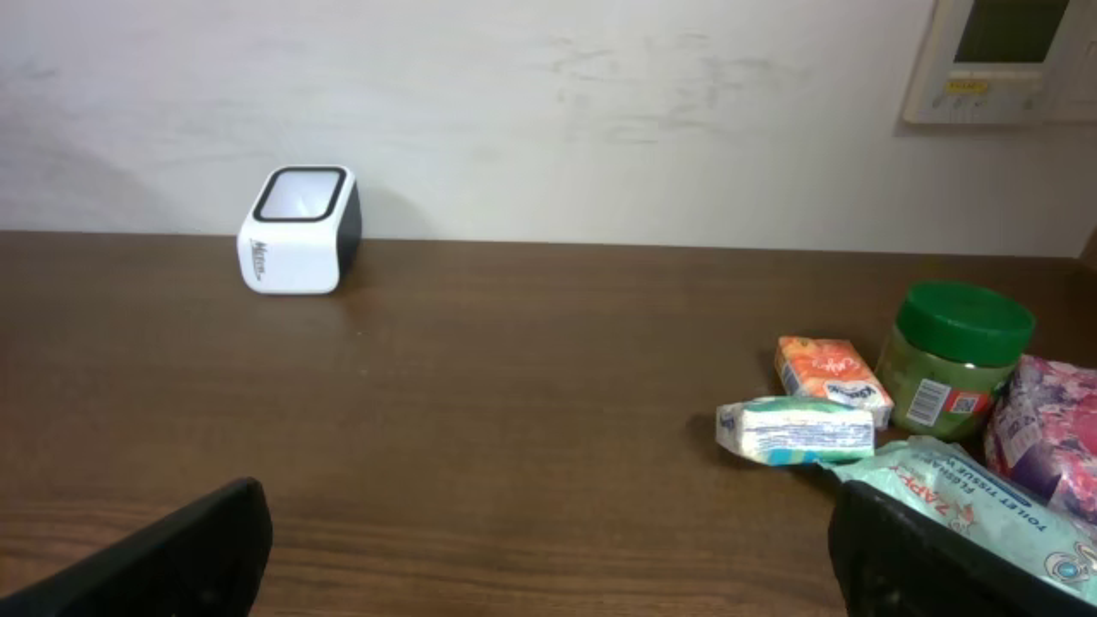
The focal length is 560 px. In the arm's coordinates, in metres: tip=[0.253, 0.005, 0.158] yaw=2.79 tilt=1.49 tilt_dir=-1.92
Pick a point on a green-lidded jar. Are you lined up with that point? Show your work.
Green-lidded jar: pixel (962, 333)
Where the gripper would land if lowered straight down: below the picture
Gap right in the picture ≈ 0.238 m
Gap up in the picture ≈ 0.204 m
Picture right, in the arm's axes = (cos(yaw), sin(yaw)) = (cos(2.79), sin(2.79)) = (-0.939, 0.344)
Picture up, in the arm's axes = (-sin(yaw), cos(yaw)) = (-0.344, -0.939)
Move = gap right · picture right + gap up · picture up = 0.238 · (-0.939, 0.344) + 0.204 · (-0.344, -0.939) = (-0.294, -0.110) m
New position = tip + move = (0.253, 0.005) + (-0.294, -0.110) = (-0.041, -0.105) m
Distance to move = √((-0.294)² + (-0.110)²) = 0.314 m
Lined up (within 0.02 m)? 0.314 ≥ 0.02, so no
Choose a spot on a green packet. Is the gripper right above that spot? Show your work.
Green packet: pixel (919, 470)
Where the gripper would land if lowered straight down: below the picture
Gap right in the picture ≈ 0.193 m
Gap up in the picture ≈ 0.143 m
Picture right, in the arm's axes = (cos(yaw), sin(yaw)) = (cos(2.79), sin(2.79)) = (-0.939, 0.344)
Picture up, in the arm's axes = (-sin(yaw), cos(yaw)) = (-0.344, -0.939)
Move = gap right · picture right + gap up · picture up = 0.193 · (-0.939, 0.344) + 0.143 · (-0.344, -0.939) = (-0.230, -0.068) m
New position = tip + move = (0.253, 0.005) + (-0.230, -0.068) = (0.023, -0.063) m
Distance to move = √((-0.230)² + (-0.068)²) = 0.240 m
Lined up (within 0.02 m)? 0.240 ≥ 0.02, so no
